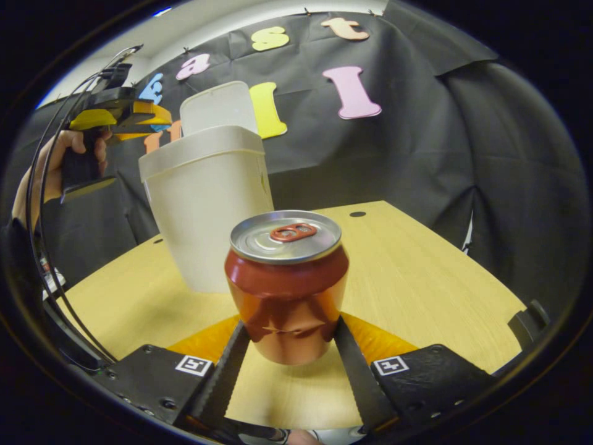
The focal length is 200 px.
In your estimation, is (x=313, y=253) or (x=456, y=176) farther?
(x=456, y=176)

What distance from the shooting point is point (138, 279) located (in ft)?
1.307

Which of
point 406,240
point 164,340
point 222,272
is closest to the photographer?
point 164,340

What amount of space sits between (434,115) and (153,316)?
1078 mm

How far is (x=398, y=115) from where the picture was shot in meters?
0.572

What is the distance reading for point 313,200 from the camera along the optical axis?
0.783 m

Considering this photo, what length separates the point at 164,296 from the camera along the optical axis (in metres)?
0.314

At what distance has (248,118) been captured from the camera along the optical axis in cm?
39.1

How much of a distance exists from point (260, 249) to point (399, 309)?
21.6cm

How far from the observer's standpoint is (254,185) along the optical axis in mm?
314

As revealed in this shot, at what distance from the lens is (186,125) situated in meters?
0.394

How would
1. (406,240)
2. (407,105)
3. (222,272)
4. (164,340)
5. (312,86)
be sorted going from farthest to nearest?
(312,86) → (407,105) → (406,240) → (222,272) → (164,340)

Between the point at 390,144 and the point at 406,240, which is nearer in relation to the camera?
the point at 406,240

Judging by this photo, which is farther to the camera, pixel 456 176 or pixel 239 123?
pixel 456 176

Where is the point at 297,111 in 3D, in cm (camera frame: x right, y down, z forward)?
(0.4, -49.6, 66.2)

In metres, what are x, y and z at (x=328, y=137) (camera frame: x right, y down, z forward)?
(0.121, -0.362, 0.671)

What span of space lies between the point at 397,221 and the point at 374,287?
0.325 meters

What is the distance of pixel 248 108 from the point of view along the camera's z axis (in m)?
0.377

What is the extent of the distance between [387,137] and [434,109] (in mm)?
279

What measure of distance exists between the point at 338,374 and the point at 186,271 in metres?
0.309

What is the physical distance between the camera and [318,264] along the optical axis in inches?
3.19

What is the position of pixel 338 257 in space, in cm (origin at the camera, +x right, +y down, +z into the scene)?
(2.0, 1.8, 8.8)

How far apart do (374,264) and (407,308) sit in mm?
132
